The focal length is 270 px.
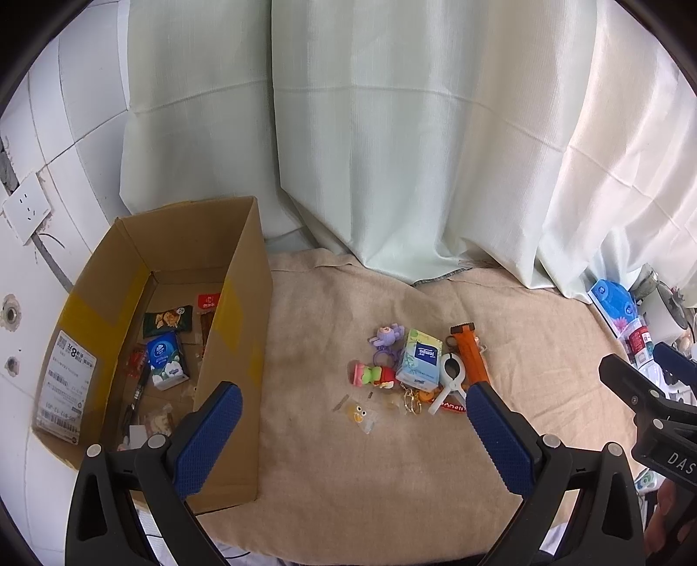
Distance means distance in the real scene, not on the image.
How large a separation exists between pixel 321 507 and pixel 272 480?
6.6 centimetres

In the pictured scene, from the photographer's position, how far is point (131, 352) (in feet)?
1.041

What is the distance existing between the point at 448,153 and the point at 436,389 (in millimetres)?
319

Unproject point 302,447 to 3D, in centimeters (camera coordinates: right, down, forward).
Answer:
(-6.0, 17.2, 28.4)

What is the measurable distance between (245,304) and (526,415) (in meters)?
0.400

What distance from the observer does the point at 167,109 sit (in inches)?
6.94

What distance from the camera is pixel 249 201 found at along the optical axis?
0.302m

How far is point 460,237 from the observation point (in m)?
0.401

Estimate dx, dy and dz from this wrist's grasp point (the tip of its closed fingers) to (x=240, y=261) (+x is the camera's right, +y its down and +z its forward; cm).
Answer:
(-11.5, -7.9, 12.6)

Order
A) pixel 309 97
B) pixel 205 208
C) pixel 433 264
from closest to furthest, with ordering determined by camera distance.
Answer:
pixel 309 97
pixel 205 208
pixel 433 264

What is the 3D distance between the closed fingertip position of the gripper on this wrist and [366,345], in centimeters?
23.9

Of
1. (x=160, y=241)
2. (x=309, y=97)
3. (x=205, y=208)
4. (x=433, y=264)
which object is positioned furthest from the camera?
(x=433, y=264)

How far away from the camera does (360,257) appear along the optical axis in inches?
17.25

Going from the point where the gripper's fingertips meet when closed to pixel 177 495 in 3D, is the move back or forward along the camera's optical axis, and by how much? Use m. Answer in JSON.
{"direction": "back", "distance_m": 0.088}

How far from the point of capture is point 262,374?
0.333 meters

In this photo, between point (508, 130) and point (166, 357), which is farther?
point (166, 357)

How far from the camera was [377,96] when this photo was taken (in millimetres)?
235

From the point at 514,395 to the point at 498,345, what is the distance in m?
0.084

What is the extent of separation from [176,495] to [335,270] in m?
0.412

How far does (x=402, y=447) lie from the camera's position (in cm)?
28.8

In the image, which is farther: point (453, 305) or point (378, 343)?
point (453, 305)

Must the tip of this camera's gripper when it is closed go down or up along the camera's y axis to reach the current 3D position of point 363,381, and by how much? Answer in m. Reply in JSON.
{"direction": "down", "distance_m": 0.060}

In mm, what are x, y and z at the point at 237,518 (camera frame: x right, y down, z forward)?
(-137, 256, 221)

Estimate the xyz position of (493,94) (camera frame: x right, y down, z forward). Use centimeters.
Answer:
(16.4, -24.5, 20.9)

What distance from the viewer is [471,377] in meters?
0.320

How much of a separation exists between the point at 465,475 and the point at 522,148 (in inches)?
15.74

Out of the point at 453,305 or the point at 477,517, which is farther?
the point at 453,305
